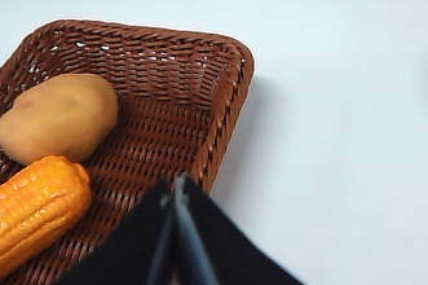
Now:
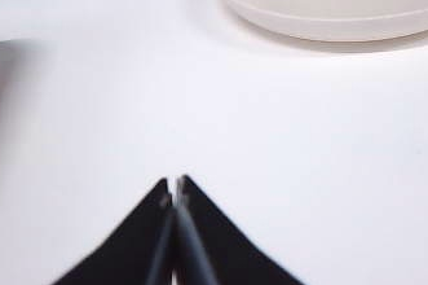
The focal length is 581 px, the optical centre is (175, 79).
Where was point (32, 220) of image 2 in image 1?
out of view
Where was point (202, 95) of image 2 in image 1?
out of view
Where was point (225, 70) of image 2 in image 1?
out of view
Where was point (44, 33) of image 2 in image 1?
[283, 73]
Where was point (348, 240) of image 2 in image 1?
out of view
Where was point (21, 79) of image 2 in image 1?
[264, 128]
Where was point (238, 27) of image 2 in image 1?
out of view
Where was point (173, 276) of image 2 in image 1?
on the gripper
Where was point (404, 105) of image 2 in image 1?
out of view
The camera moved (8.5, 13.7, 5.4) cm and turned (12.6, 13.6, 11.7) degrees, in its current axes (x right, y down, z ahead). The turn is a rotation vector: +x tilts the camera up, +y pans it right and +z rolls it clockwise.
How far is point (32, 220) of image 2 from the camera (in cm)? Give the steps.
Same point in image 1: out of view, so can't triangulate
Estimated depth ≈ 28.5 cm
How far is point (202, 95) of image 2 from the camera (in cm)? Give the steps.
Same point in image 1: out of view, so can't triangulate
Estimated depth ≈ 35.0 cm
